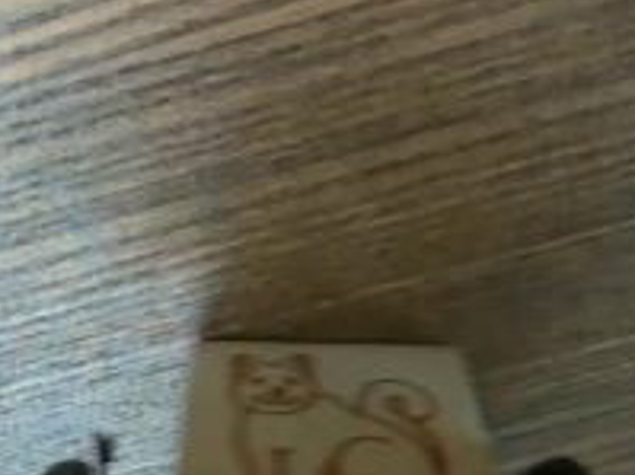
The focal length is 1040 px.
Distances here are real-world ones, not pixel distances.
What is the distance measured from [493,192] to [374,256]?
0.049 ft

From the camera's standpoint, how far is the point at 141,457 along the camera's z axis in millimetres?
128

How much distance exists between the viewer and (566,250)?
11.7 centimetres

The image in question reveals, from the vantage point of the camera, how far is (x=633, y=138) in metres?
0.11

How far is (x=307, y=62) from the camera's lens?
0.11 m

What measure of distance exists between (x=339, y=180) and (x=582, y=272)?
0.03 metres

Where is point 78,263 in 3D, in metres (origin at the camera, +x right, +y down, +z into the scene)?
(-0.027, 0.003, 0.116)

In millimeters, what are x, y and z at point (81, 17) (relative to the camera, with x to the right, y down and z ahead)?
(-24, -22, 104)

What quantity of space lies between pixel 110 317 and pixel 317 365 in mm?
24

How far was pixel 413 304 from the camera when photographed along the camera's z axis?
119mm

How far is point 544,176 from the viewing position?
11.3cm

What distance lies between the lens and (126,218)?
0.11 m

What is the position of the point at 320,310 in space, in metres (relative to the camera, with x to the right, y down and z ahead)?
(0.000, 0.008, 0.120)

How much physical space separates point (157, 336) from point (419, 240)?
32 mm

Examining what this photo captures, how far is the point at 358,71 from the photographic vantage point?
0.11m

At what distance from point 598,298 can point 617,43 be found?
3.0cm

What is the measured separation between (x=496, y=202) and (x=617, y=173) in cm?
1.4

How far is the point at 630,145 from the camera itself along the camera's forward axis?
0.11 m
